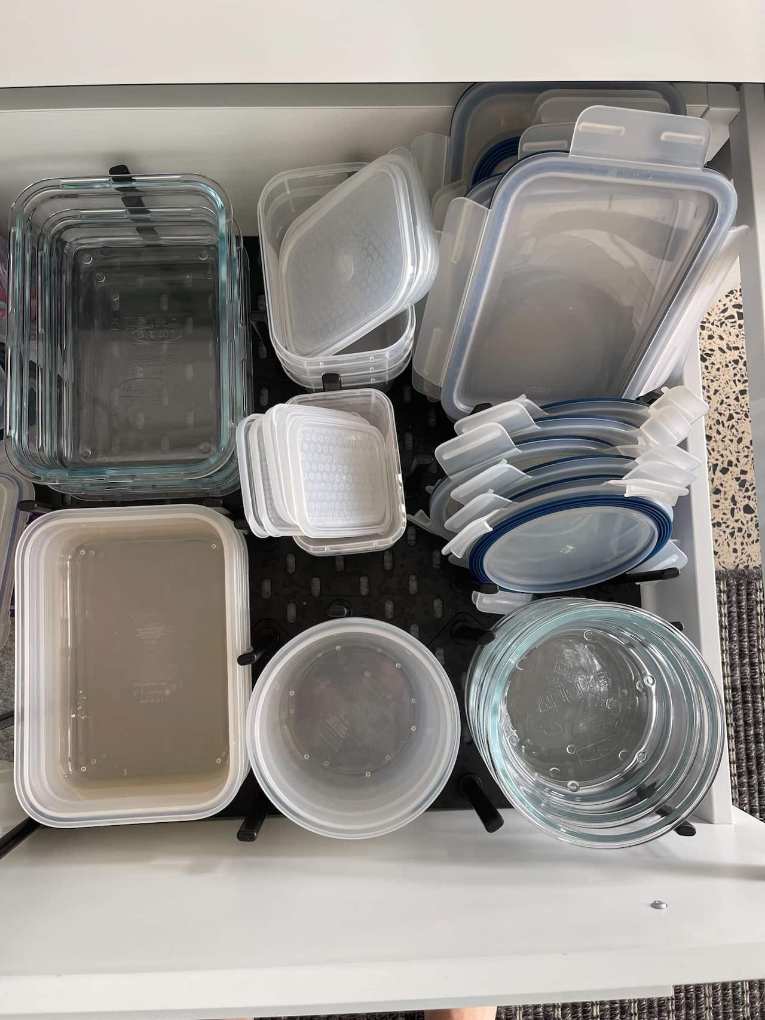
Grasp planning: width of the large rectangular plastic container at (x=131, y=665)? 14.3 cm
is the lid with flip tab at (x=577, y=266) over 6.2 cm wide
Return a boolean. true
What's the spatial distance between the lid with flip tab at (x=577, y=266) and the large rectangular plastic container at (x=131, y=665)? 36.0 cm
